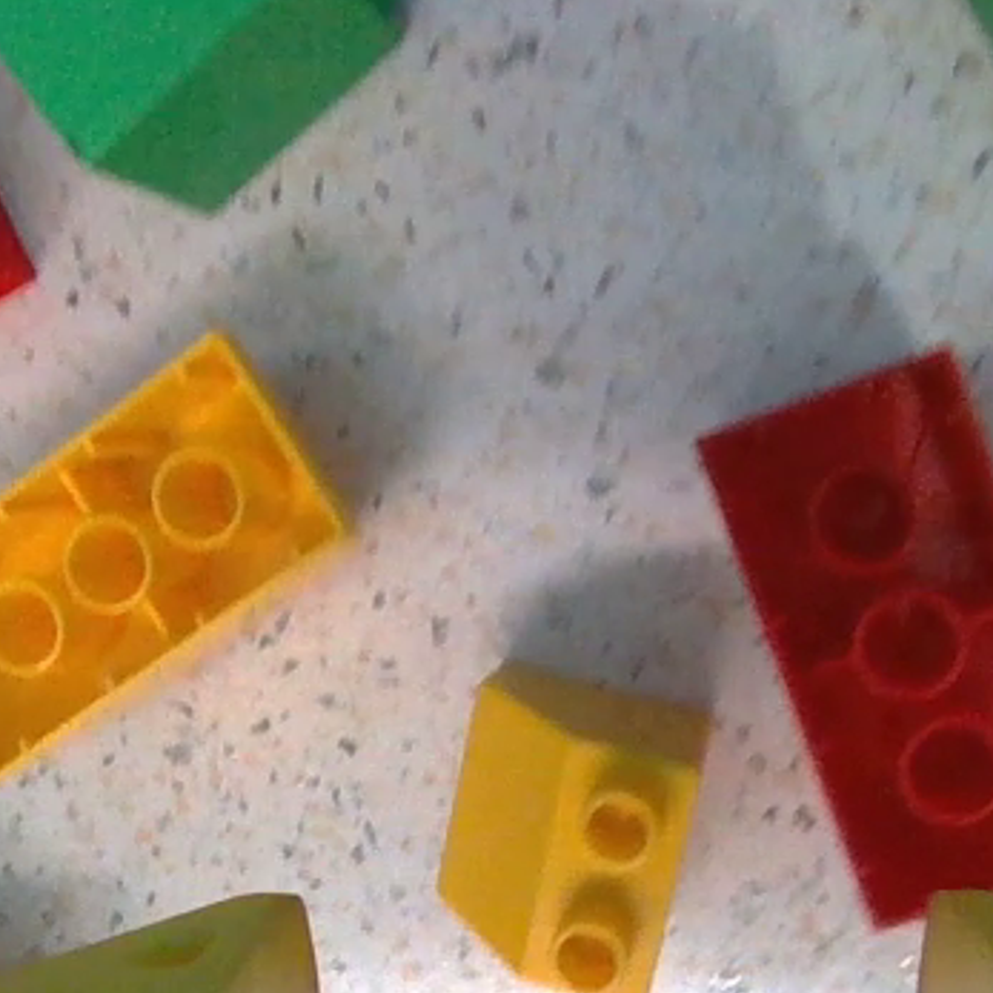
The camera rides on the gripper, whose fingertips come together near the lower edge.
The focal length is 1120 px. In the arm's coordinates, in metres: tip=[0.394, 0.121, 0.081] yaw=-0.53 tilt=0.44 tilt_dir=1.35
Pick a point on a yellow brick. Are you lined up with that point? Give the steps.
Yellow brick: pixel (565, 822)
Going straight down, the gripper lands at: (661, 820)
Gap right in the picture ~ -0.012 m
Gap up in the picture ~ -0.001 m
Picture right, in the arm's axes = (cos(yaw), sin(yaw)) = (cos(-0.53), sin(-0.53)) = (0.863, -0.506)
Picture up, in the arm's axes = (-sin(yaw), cos(yaw)) = (0.506, 0.863)
Move = gap right * picture right + gap up * picture up = -0.012 * (0.863, -0.506) + (-0.001) * (0.506, 0.863) = (-0.011, 0.005) m
Goal = tip + move = (0.394, 0.121) + (-0.011, 0.005) = (0.383, 0.126) m
Length of the move = sqrt((-0.011)**2 + 0.005**2) = 0.012 m
Lined up (within 0.02 m)? 0.012 < 0.02, so yes
